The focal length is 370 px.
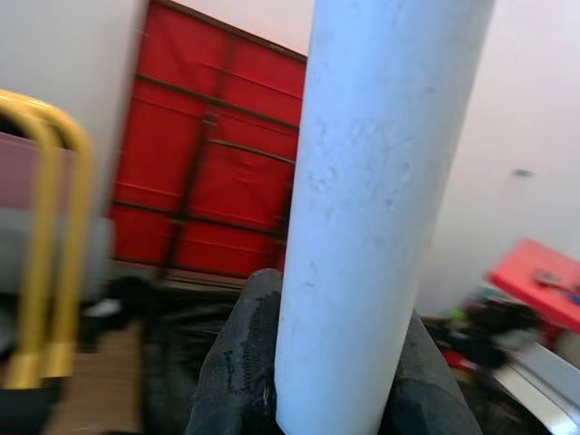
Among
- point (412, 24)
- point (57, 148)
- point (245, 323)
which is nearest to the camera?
point (412, 24)

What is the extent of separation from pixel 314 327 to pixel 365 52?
0.040 m

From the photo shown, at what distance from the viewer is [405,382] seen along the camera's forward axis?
6.4 centimetres

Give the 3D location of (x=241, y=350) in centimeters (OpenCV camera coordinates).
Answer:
(-0.9, 2.4, 6.6)

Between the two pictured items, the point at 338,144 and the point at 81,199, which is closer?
the point at 338,144

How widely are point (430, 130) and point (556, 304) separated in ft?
3.527

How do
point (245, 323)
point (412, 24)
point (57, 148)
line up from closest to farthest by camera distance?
point (412, 24) → point (245, 323) → point (57, 148)

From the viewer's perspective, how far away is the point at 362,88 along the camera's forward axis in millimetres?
46

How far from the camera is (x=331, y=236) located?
5.4cm

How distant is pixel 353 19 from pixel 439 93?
1.4 centimetres

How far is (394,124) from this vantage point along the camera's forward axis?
47mm

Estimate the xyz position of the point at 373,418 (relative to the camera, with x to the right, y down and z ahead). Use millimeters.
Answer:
(14, 35, 63)

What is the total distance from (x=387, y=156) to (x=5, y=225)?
44.65 inches

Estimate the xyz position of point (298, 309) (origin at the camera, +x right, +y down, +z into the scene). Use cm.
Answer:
(0.1, 1.5, 5.9)

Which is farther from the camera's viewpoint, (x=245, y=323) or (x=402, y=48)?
(x=245, y=323)

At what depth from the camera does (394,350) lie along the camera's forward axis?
0.198 ft

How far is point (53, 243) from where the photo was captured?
0.910 m

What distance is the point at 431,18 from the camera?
0.041m

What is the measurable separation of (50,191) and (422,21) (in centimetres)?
100.7

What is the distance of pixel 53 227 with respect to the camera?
0.895 meters

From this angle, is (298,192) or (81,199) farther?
(81,199)

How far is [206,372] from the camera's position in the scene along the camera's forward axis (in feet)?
0.219

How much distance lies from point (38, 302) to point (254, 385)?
3.673 feet
